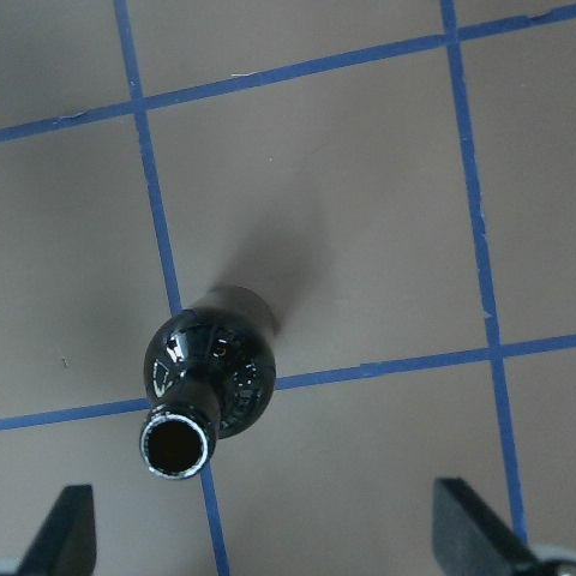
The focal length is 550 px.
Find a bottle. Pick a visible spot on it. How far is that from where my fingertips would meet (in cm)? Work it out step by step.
Where the fingertips would meet: pixel (260, 493), depth ≈ 16.0 cm
Bottle: pixel (209, 363), depth ≈ 27.4 cm
Forward = object depth - fingertip depth = 27.4 - 16.0 = 11.4 cm
Right of the fingertips ≈ -1.8 cm
Down from the fingertips ≈ -2.1 cm
Distance = √(forward² + right² + down²) = √(11.4² + (-1.8)² + (-2.1)²) = 11.7 cm
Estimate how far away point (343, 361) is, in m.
0.439
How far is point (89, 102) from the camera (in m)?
0.441
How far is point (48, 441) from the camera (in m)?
0.475
